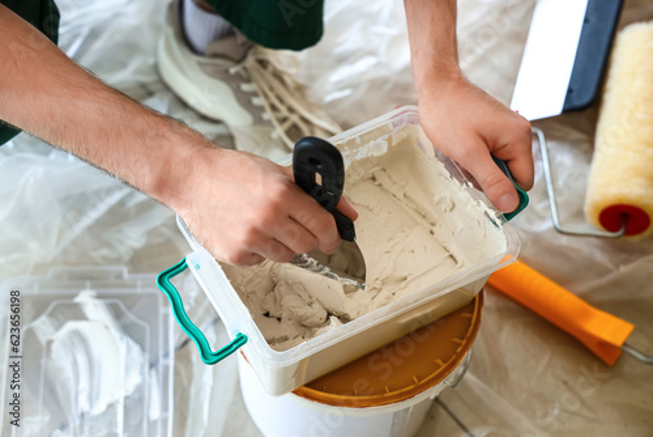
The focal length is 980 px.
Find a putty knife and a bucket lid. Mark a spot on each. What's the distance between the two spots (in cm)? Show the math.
Putty knife: pixel (328, 198), depth ≈ 81.5 cm
Bucket lid: pixel (401, 364), depth ≈ 96.1 cm
Offset across the image ≈ 17.6 cm
Depth offset = 96.1 − 81.5 = 14.6 cm
Straight-line distance = √(offset across the image² + depth offset²) = √(17.6² + 14.6²) = 22.9 cm
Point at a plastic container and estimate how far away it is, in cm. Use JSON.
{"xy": [358, 329], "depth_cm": 87.1}
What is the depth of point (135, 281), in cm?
117.9
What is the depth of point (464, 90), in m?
0.944
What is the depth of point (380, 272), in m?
0.948
